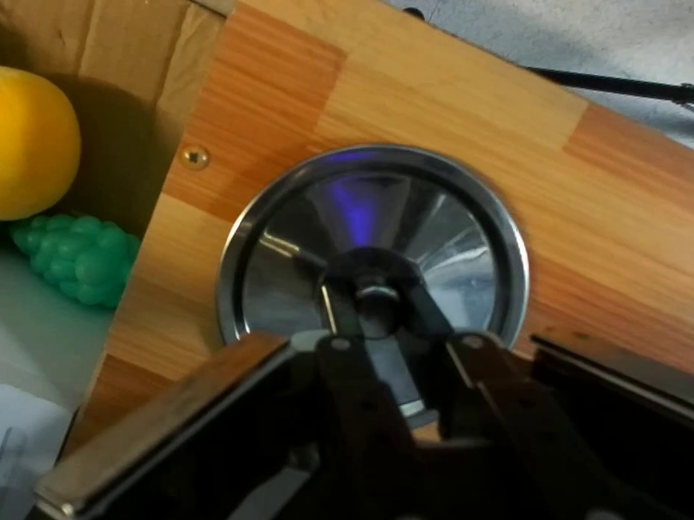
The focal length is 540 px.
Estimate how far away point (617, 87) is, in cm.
63.3
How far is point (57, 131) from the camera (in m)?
0.24
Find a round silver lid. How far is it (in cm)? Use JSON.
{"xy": [384, 197], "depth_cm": 17.4}
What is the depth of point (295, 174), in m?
0.17
